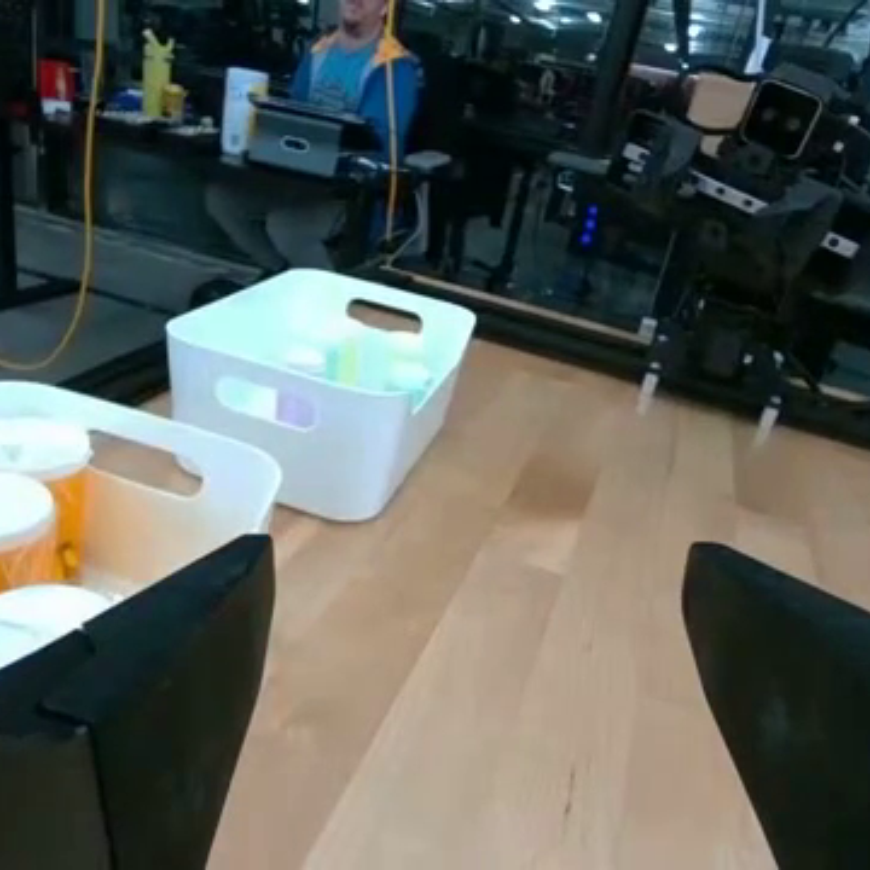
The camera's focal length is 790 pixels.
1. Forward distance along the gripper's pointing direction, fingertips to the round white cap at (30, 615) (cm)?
8.6cm.
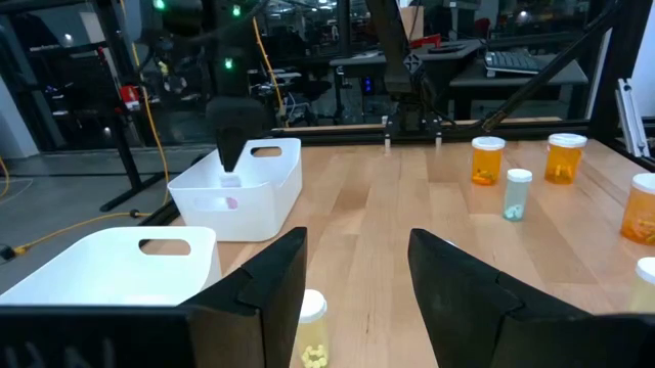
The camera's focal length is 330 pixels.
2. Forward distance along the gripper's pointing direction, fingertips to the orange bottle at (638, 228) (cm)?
22.6cm.
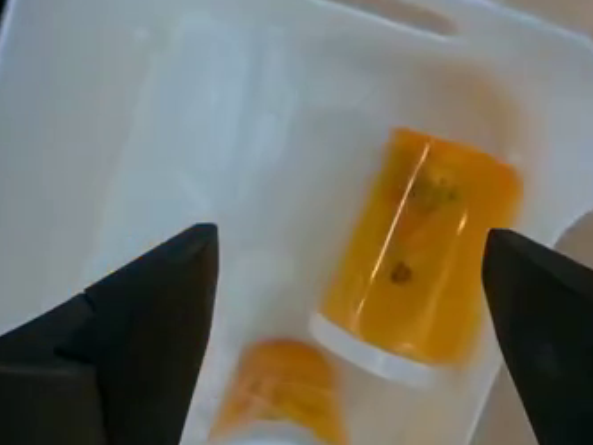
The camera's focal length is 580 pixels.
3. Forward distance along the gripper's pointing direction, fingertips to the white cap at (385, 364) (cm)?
6.2cm.
